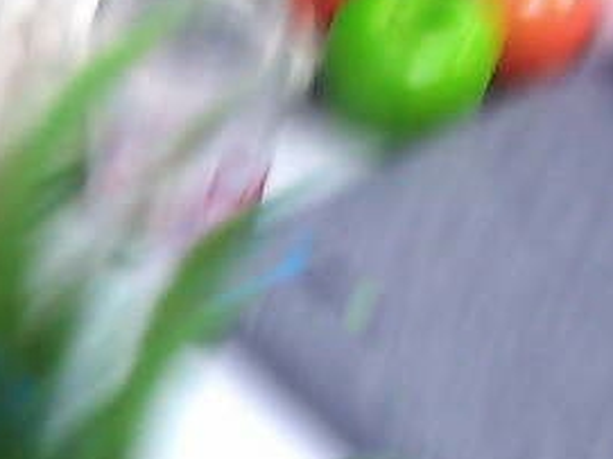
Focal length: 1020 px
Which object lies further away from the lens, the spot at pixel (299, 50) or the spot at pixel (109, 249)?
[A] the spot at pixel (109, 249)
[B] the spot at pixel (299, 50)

[B] the spot at pixel (299, 50)

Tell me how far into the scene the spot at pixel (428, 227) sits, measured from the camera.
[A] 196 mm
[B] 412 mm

[B] 412 mm

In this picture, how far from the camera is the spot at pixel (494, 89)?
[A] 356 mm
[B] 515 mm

[B] 515 mm

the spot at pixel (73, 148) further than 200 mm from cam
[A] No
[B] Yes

[B] Yes

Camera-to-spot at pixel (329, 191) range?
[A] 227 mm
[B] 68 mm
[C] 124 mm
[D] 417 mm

[D] 417 mm

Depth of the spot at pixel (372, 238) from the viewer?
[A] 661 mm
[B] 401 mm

[B] 401 mm

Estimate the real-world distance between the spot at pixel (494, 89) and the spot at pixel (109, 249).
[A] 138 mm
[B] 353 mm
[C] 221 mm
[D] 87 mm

[C] 221 mm

